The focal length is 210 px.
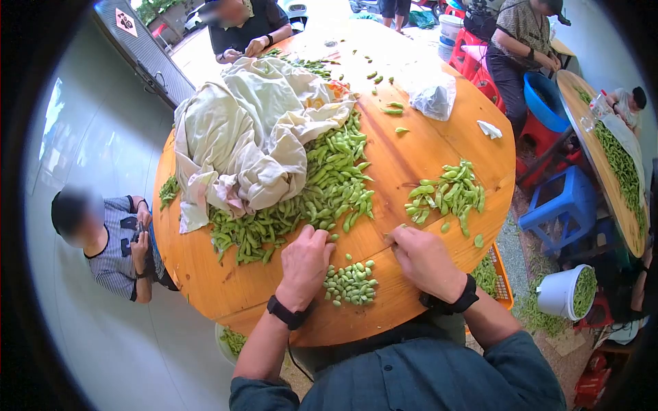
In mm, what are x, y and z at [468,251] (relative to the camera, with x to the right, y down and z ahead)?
(234, 88, 344)

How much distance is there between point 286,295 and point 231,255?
0.214m

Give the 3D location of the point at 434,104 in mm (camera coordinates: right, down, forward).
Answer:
(198, -225, 401)

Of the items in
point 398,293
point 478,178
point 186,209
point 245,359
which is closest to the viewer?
point 245,359

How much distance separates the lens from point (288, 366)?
0.922m

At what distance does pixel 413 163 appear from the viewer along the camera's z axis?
0.417 meters

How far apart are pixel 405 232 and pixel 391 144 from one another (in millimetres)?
230

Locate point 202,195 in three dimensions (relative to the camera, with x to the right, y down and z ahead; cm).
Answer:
(-29.2, -2.0, 35.9)

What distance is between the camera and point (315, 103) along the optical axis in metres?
0.451

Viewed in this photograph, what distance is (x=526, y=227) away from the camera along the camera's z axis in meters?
0.999

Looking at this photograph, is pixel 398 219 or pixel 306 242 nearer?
pixel 306 242

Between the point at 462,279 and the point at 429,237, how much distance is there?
84mm

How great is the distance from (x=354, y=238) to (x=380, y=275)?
0.277 ft

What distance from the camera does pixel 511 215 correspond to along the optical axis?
104.6cm

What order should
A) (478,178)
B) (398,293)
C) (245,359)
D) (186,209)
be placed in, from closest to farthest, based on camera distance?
(245,359), (398,293), (478,178), (186,209)

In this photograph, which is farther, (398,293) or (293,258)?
(398,293)

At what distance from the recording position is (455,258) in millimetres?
343

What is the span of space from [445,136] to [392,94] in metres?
0.186

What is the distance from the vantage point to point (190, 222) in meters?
0.457

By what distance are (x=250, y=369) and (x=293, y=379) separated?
103.4cm

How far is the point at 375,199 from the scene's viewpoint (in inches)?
16.06

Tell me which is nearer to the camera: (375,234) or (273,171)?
(273,171)

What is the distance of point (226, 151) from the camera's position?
37.0 cm
